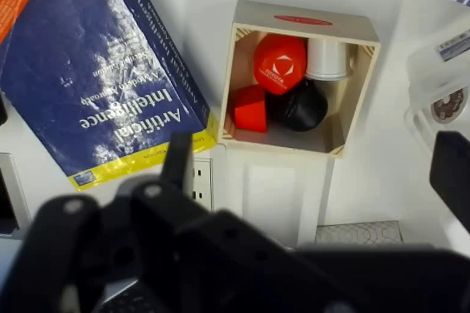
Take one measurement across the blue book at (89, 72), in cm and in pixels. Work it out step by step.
True size ~ 17.9 cm
Opposite edges: (18, 112), (166, 30)
Size in the image = sqrt((166 - 18)**2 + (112 - 30)**2) = 169 px
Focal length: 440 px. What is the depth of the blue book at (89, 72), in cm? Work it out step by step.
Depth = focal length * true size / size in the image = 440 * 17.9 / 169 = 46.6 cm
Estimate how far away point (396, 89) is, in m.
0.48
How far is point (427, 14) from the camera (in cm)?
43.0
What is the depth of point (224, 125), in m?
0.44
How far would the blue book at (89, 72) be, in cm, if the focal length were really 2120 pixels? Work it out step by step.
Depth = focal length * true size / size in the image = 2120 * 17.9 / 169 = 224.5 cm
